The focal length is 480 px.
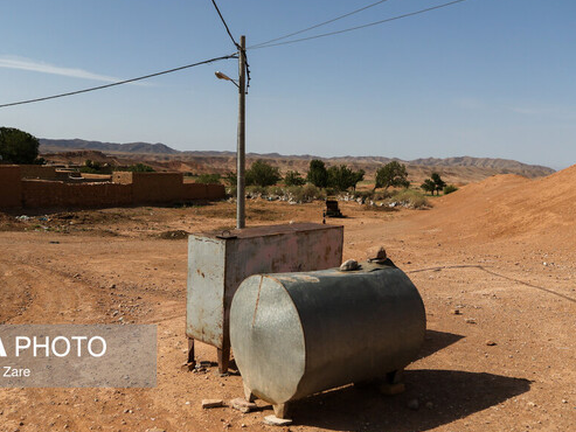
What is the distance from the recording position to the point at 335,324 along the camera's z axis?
183 inches

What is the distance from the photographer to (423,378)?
5906 mm

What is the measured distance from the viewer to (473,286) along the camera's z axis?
411 inches

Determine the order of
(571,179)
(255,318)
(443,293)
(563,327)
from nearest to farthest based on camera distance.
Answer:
(255,318) → (563,327) → (443,293) → (571,179)

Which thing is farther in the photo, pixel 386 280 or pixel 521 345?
pixel 521 345

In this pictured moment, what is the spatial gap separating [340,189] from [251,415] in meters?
41.0

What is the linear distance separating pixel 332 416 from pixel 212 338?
197 cm

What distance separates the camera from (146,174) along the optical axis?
91.2ft

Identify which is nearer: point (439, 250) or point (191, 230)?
point (439, 250)

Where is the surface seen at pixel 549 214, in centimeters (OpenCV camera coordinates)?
(922, -6, 1744)

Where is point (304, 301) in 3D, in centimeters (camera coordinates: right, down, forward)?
(15, 81, 459)

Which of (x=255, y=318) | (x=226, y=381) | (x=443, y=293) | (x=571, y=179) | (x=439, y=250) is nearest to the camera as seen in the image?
(x=255, y=318)

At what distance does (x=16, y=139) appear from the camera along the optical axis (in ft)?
156

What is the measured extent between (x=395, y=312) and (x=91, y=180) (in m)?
32.7

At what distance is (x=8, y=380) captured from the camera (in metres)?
6.13

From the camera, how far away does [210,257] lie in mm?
6177

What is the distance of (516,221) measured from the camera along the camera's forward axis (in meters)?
18.3

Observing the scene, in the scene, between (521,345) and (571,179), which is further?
(571,179)

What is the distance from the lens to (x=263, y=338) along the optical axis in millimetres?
4798

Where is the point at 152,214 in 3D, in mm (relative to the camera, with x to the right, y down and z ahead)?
(-7054, -89, 24906)

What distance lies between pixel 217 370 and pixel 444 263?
8.97m

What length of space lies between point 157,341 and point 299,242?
280 cm

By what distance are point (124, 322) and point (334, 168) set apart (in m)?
40.5
